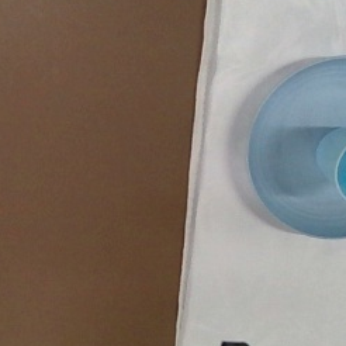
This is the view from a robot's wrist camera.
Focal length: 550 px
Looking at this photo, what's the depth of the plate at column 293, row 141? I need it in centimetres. 62.4 centimetres.
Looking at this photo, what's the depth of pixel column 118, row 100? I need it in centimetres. 60.4 centimetres.
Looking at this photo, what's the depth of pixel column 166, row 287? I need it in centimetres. 65.8 centimetres.
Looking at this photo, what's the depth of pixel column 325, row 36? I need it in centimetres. 60.5 centimetres.
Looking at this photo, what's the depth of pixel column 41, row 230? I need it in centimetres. 62.9 centimetres.
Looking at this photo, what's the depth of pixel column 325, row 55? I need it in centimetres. 61.1 centimetres.
